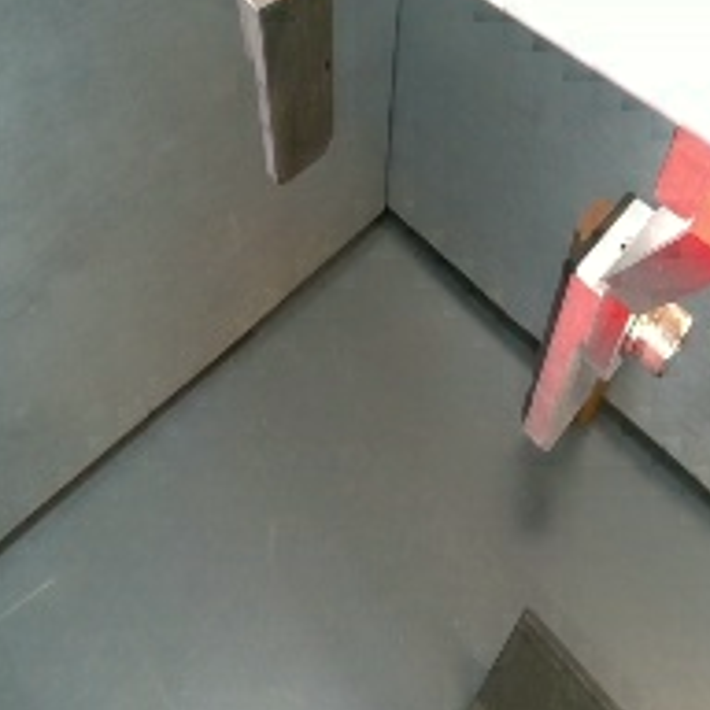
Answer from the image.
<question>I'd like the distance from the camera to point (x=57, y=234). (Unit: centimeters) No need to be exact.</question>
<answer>31 centimeters</answer>
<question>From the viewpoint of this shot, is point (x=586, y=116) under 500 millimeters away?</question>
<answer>yes</answer>
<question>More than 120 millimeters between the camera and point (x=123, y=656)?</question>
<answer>yes</answer>
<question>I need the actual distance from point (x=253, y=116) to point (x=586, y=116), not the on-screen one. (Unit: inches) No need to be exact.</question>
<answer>8 inches</answer>
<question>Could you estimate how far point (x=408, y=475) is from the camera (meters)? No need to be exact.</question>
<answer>0.32 meters</answer>
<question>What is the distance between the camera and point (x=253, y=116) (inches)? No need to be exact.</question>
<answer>14 inches</answer>
